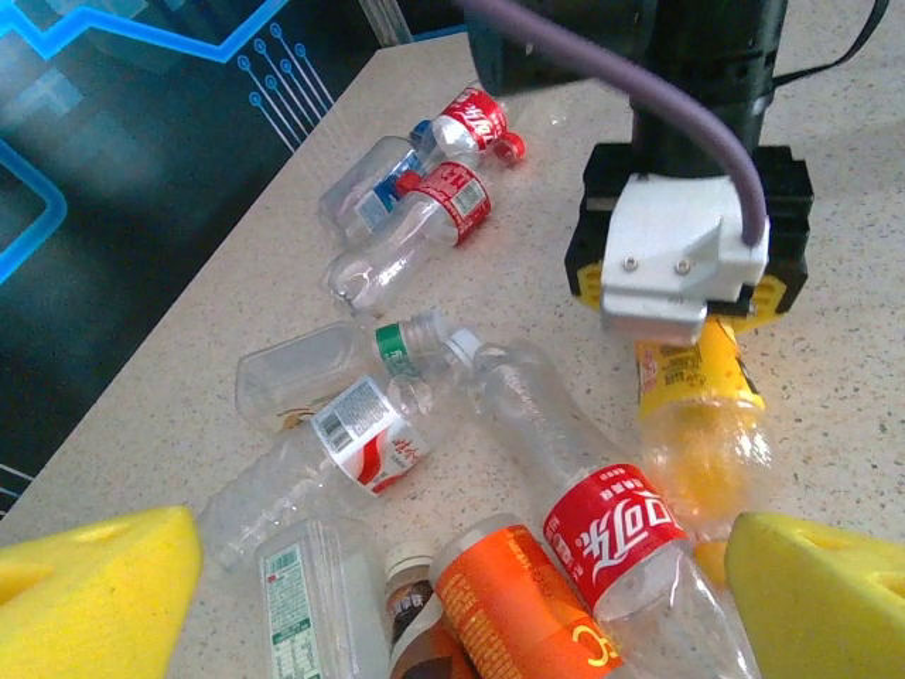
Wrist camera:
Would a small rightward step of the gripper, as seen by the wrist camera, shrink its side-to-side gap to the red-label bottle at column 611, row 528?
(A) no
(B) yes
(B) yes
Splitting the image down the middle and listing items per half, on which half's list, right or left, does the red-label bottle at column 611, row 528 appear?
(A) right
(B) left
(A) right
